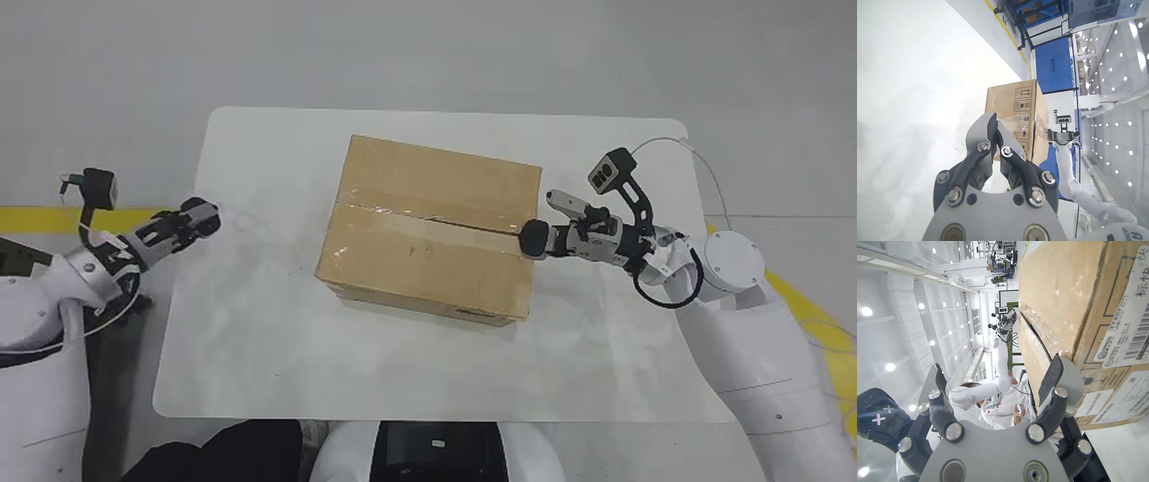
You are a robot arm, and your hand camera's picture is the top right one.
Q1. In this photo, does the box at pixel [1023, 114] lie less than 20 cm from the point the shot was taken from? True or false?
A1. false

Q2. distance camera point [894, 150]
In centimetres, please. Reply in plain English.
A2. The z-distance from the camera to point [894, 150] is 16.6 cm.

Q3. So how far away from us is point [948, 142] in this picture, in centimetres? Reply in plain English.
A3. In this image, the depth of point [948, 142] is roughly 25.2 cm.

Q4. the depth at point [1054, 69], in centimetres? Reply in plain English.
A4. Looking through the camera, point [1054, 69] is about 294.9 cm away.

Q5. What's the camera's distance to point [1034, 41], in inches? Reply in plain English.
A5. The range from the camera to point [1034, 41] is 123.9 in.

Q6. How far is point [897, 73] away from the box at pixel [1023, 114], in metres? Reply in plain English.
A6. distance from point [897, 73] to the box at pixel [1023, 114] is roughly 0.273 m

